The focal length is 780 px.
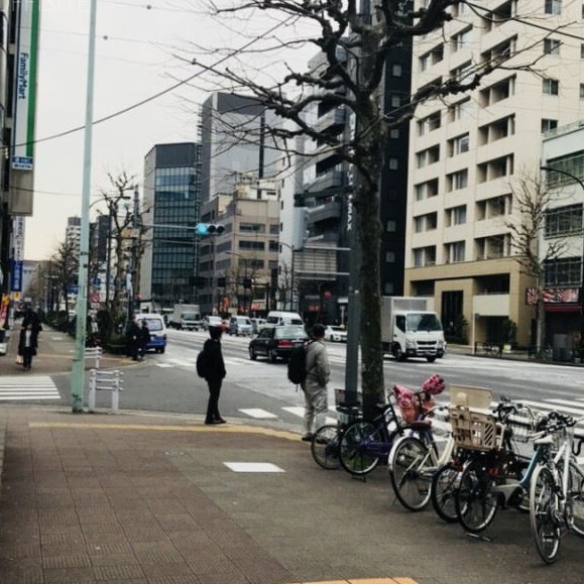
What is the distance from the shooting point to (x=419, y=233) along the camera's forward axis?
7496 cm

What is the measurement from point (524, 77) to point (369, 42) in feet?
164

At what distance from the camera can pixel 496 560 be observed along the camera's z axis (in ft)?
20.0

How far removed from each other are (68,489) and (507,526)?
4354 millimetres

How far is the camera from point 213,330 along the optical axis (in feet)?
46.3

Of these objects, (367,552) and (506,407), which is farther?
(506,407)

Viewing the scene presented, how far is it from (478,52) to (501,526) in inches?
2452

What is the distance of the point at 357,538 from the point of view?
6529 millimetres

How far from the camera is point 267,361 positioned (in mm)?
35070

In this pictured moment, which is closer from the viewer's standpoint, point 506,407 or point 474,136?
point 506,407

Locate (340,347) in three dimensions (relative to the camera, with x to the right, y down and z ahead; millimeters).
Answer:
(3348, 3837, 54052)

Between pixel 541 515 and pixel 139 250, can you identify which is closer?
pixel 541 515

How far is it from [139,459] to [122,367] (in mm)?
19959

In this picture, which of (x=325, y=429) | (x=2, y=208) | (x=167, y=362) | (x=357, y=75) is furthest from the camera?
(x=2, y=208)

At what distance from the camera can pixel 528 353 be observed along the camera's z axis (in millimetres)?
50248

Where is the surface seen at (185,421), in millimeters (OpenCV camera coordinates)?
(-2086, 2519, 15265)

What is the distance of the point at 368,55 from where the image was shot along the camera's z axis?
11086 mm

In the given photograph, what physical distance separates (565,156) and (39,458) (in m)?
50.8

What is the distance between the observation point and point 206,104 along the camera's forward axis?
12.1m

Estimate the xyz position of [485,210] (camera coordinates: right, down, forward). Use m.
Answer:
(15.69, -6.62, 63.37)

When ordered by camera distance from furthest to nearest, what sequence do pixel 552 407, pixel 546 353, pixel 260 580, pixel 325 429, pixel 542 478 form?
pixel 546 353
pixel 552 407
pixel 325 429
pixel 542 478
pixel 260 580

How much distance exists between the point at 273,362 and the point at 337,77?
23.4 metres

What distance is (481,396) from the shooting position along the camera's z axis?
23.8 feet
